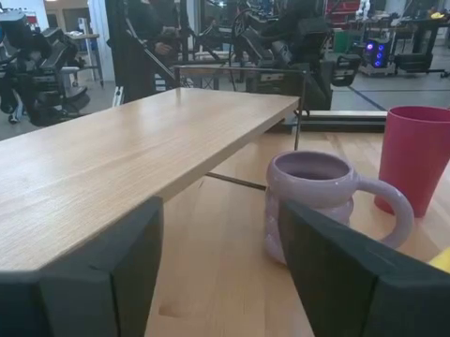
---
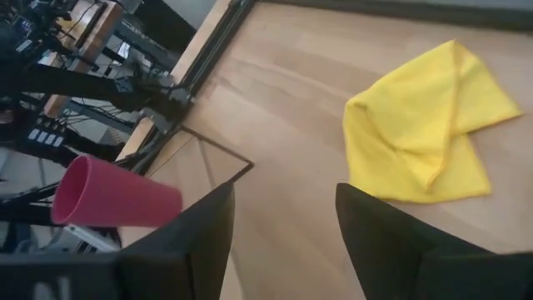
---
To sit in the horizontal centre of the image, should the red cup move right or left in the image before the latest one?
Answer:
left
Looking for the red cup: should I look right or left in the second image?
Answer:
left
